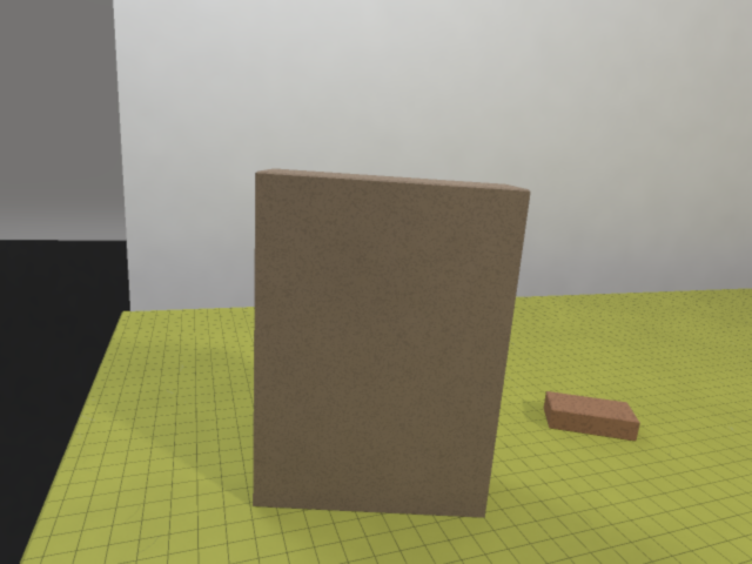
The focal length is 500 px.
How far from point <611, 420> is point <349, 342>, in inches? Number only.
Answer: 8.7
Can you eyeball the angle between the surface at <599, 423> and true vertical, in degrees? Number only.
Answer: 1
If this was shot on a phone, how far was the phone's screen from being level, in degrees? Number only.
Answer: 76
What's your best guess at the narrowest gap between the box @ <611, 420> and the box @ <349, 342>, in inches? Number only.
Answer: 3.5
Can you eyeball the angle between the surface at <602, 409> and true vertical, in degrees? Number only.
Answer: 90
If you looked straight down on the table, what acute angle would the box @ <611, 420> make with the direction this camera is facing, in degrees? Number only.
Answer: 80
